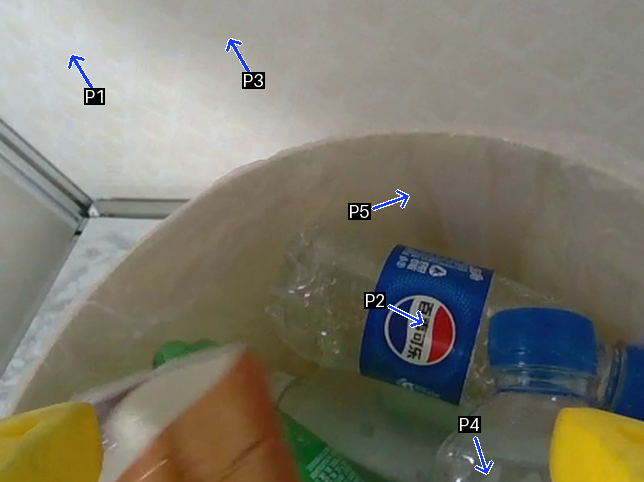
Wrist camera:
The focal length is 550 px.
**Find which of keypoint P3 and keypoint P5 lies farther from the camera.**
Keypoint P3

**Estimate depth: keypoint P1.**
52.8 cm

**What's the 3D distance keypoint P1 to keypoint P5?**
43.4 cm

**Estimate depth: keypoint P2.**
21.1 cm

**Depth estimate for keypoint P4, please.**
15.4 cm

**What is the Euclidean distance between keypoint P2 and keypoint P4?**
6.6 cm

